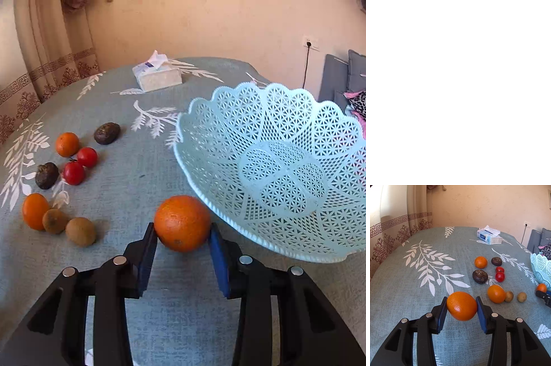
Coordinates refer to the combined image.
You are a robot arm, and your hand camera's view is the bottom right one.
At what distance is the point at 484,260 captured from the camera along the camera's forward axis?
0.830 feet

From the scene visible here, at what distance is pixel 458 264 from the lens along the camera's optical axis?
278 mm

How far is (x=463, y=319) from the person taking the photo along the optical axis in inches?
3.59

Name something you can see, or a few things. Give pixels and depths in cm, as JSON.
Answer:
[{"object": "desk", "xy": [393, 290], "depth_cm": 17.9}, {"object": "large orange", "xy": [462, 305], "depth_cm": 9.2}]

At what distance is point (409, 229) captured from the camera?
1.567 feet

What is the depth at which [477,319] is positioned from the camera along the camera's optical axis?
0.484ft

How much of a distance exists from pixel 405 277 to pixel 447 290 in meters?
0.140

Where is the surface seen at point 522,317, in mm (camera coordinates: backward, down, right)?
(-140, 96, 142)

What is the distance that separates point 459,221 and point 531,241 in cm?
136.0

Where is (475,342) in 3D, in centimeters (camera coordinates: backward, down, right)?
(-11.6, 11.8, 2.6)

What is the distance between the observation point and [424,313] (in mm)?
152

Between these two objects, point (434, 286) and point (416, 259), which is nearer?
point (434, 286)

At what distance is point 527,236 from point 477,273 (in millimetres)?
1675

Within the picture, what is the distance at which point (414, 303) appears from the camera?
166 millimetres

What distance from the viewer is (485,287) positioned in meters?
0.212

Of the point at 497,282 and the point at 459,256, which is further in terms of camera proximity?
the point at 459,256

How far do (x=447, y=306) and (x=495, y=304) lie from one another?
0.125m

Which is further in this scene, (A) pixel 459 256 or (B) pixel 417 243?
(B) pixel 417 243
